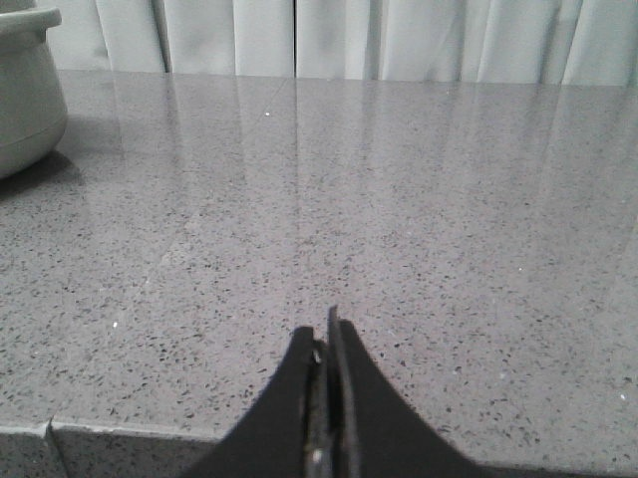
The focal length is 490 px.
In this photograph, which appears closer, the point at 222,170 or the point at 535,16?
the point at 222,170

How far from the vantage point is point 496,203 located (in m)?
0.36

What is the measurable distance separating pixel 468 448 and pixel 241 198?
23.8 centimetres

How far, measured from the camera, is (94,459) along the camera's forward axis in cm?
19.0

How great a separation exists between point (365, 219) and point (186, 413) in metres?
0.18

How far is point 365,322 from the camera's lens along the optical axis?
0.24 m

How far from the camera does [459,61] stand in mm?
714

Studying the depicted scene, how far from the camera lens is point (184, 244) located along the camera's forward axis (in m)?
0.30

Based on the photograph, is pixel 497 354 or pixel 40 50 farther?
pixel 40 50

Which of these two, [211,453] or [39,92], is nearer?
[211,453]

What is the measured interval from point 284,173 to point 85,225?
0.514ft

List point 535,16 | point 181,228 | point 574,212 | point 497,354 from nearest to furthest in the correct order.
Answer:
point 497,354 < point 181,228 < point 574,212 < point 535,16

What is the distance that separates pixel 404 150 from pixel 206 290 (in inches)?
10.44

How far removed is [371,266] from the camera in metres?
0.28

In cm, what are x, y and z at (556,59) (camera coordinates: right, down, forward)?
(34.3, -24.0, 70.5)

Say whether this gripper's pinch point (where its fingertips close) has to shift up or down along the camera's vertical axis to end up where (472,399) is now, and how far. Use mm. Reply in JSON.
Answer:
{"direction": "down", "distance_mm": 38}

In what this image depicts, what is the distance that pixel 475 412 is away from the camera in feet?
0.64

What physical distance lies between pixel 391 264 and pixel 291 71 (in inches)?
20.73

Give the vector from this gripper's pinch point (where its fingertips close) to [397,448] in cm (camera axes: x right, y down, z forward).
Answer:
(0.8, -0.2, -5.0)

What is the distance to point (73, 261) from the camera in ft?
0.94

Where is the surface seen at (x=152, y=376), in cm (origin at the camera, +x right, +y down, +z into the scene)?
(-6.9, 6.3, 20.9)

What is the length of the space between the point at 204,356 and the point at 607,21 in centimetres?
71.6

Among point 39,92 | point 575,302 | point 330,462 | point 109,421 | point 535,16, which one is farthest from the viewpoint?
point 535,16

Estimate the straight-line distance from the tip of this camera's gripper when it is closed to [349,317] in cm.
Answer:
12.9

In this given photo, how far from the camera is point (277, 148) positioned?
46.2 cm

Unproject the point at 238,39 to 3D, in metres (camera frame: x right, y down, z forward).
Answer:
(-0.113, -0.275, 0.721)

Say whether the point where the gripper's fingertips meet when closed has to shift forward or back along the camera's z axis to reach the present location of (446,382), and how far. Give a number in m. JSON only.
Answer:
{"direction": "forward", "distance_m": 0.091}
